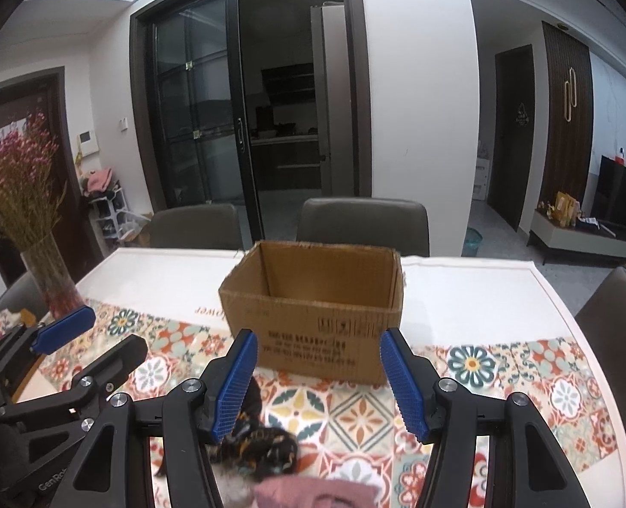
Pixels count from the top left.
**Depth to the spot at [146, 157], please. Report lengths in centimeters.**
155.1

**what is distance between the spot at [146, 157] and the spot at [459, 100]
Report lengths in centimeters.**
201.2

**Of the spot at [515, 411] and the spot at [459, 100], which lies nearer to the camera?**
spot at [515, 411]

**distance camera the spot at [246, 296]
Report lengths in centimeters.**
31.4

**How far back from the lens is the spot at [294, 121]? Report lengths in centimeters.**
335.8

